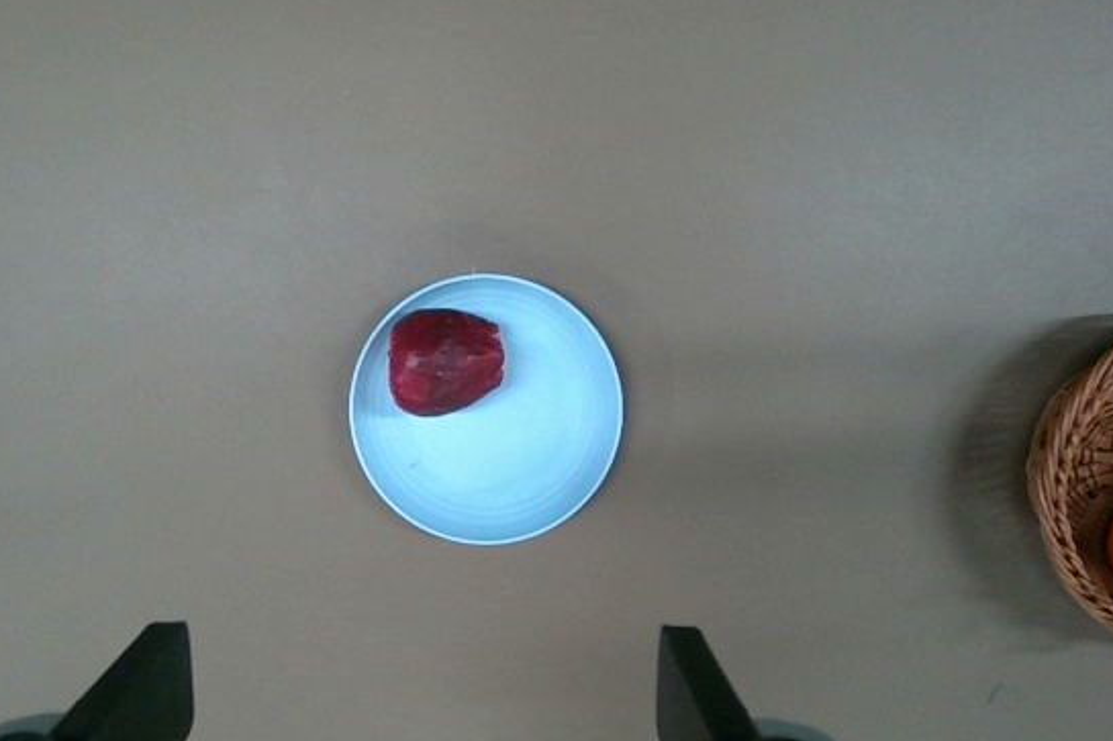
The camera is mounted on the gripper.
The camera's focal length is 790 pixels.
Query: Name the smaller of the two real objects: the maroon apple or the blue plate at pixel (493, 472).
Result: maroon apple
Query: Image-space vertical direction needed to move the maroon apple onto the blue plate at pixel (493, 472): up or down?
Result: down
